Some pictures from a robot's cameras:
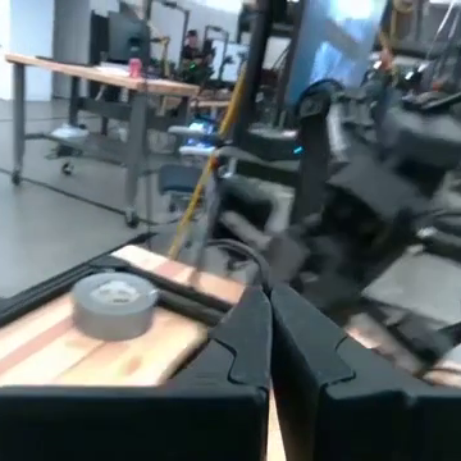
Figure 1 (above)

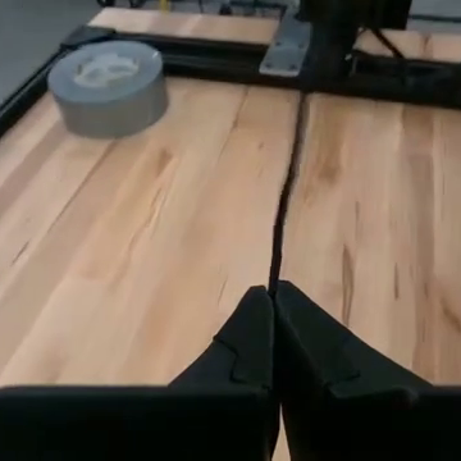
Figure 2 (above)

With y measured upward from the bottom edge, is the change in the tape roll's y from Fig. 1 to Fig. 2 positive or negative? positive
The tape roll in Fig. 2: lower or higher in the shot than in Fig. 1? higher
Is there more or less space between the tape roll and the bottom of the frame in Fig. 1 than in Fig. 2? less
